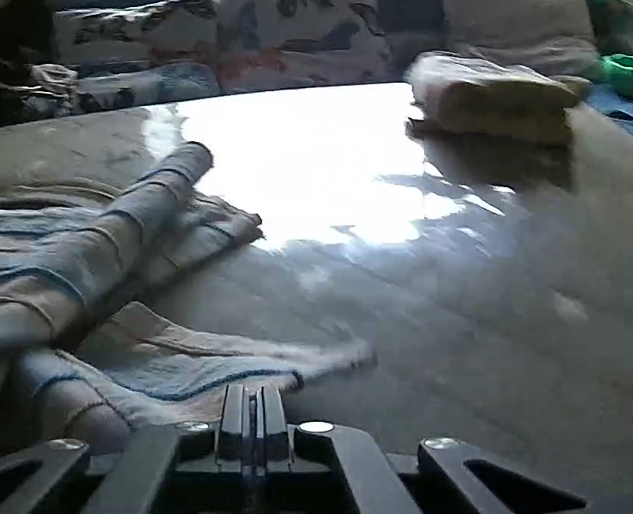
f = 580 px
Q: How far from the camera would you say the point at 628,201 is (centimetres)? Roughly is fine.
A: 41cm
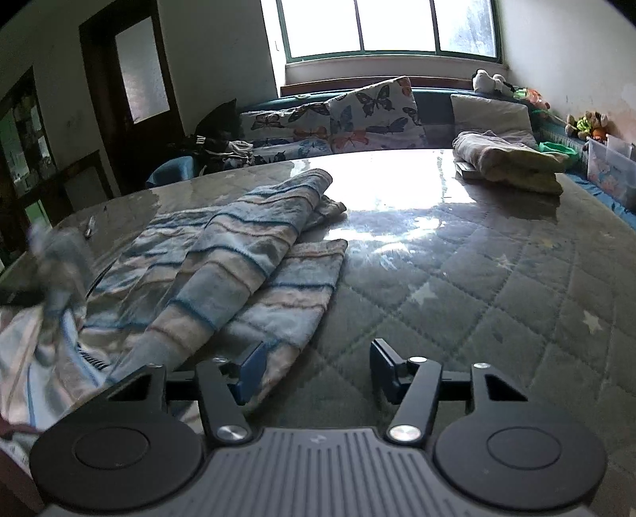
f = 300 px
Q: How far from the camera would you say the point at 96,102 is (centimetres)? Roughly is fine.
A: 172cm
